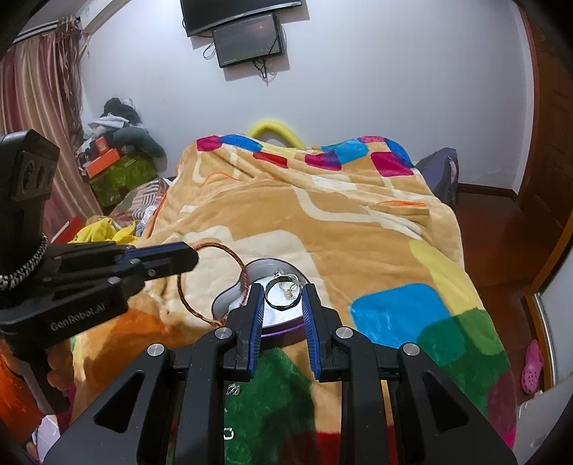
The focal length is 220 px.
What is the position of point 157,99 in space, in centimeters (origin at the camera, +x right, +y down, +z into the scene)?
(-91.8, -103.5, 124.7)

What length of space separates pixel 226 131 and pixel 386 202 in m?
1.30

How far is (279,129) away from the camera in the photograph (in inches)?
50.25

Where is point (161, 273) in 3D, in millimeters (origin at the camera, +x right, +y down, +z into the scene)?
(-77, 24, 129)

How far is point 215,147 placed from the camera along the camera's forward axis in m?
0.63

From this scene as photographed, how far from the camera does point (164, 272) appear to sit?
0.428 ft

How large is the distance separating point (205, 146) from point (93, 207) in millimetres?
1534

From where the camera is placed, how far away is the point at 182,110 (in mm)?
1300

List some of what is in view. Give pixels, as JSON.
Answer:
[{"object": "silver ring", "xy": [271, 304]}]

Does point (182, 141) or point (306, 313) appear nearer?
point (306, 313)

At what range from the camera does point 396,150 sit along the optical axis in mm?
574

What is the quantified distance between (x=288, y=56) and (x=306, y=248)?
1.27 meters

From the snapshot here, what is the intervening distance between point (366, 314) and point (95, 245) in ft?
0.82

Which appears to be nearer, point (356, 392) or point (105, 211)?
point (356, 392)

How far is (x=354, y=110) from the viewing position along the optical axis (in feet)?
3.69

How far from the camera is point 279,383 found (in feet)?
0.50

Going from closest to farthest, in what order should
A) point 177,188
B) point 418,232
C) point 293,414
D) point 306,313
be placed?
point 306,313
point 293,414
point 418,232
point 177,188

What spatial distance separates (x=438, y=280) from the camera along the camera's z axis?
0.675 ft
